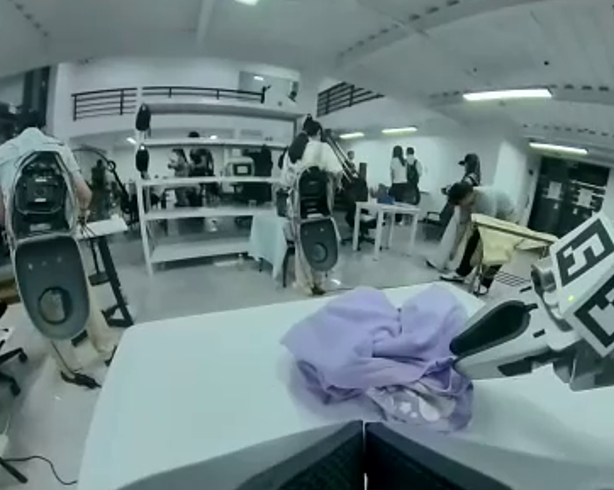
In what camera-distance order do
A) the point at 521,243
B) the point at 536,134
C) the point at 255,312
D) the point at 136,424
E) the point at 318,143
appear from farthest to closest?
1. the point at 536,134
2. the point at 318,143
3. the point at 521,243
4. the point at 255,312
5. the point at 136,424

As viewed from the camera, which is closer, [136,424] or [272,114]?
[136,424]

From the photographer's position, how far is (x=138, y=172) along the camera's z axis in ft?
8.32

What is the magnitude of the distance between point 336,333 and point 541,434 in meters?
0.30

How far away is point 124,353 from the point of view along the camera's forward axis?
0.36 meters

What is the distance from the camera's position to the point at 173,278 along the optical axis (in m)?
2.67

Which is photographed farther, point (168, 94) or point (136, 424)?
point (168, 94)

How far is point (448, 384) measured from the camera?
22.4cm

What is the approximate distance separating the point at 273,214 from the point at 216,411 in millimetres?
2547

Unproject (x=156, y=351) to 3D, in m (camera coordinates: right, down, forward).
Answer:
(-0.245, 0.157, 0.369)

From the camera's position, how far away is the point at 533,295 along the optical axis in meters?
0.19

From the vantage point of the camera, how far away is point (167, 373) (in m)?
0.32

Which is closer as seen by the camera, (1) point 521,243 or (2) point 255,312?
(2) point 255,312

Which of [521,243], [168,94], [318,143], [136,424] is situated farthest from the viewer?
[168,94]

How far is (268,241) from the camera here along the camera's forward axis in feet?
8.22

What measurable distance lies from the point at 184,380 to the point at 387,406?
26.9 cm

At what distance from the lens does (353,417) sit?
0.25 metres

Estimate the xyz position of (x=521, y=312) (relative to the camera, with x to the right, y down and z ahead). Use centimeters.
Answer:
(21.2, 6.0, 19.3)

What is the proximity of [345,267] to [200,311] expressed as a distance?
1.76 metres

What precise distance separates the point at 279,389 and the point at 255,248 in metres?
2.50

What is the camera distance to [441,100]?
403.2 centimetres

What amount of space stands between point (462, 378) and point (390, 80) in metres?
4.77

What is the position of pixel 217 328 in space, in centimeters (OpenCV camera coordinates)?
(-16.2, 14.2, 44.0)
